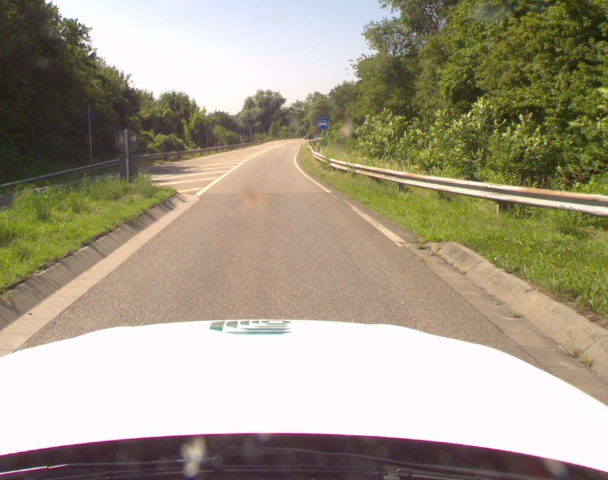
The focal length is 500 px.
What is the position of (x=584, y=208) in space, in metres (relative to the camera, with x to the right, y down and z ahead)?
(4.43, -0.59, 8.68)

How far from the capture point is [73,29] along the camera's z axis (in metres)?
25.3

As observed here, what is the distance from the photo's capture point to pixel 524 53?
1709 centimetres

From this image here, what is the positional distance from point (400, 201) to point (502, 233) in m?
4.00

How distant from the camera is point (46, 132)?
25.7 meters

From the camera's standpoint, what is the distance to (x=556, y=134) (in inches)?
610

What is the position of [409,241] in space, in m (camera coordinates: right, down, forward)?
(1.43, -0.03, 7.42)

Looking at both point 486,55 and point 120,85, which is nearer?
point 486,55

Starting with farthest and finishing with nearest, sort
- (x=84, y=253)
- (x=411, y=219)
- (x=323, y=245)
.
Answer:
(x=411, y=219) → (x=323, y=245) → (x=84, y=253)

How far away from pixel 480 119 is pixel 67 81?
79.9ft

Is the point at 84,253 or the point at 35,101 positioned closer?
the point at 84,253

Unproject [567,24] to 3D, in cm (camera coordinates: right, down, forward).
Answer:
(761, -623, 1456)

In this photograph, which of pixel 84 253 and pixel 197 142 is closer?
pixel 84 253

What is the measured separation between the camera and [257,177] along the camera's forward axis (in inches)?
734

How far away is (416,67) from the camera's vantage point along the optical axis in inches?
1357

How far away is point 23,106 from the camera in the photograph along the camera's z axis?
23.4 metres

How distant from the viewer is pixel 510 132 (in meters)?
14.8

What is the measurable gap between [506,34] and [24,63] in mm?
22816

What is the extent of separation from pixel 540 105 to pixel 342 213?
8081 mm

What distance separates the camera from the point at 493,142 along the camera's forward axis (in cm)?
1396

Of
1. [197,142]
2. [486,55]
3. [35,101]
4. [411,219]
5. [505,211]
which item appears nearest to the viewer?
[411,219]

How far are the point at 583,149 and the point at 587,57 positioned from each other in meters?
2.73

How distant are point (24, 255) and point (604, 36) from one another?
16019 millimetres
